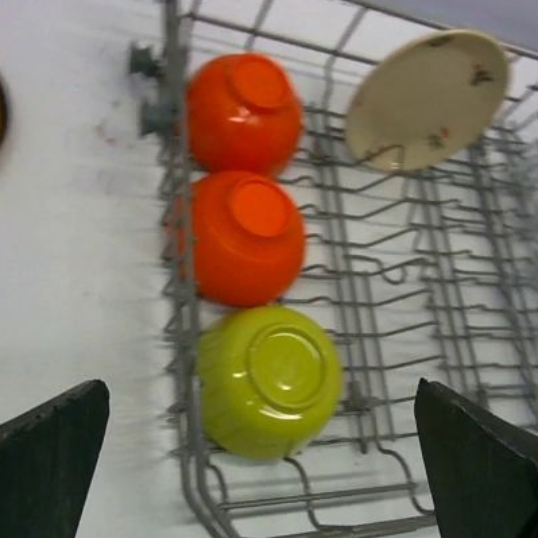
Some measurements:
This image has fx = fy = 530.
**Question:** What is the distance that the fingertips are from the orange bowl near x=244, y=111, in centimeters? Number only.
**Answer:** 31.8

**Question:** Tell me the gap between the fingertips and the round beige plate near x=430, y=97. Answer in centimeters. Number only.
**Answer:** 42.3

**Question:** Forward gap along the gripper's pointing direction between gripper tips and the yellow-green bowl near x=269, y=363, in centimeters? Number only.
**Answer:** 13.0

